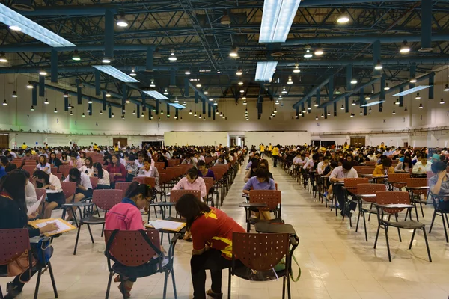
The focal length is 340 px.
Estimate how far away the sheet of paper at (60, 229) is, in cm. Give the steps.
Opposite edges: (35, 224), (75, 228)
True size ~ 42.0 cm
Apparent size = sqrt((75 - 35)**2 + (228 - 224)**2) = 40 px
Distance from the camera = focal length * true size / apparent size = 340 * 42.0 / 40 = 357.0 cm
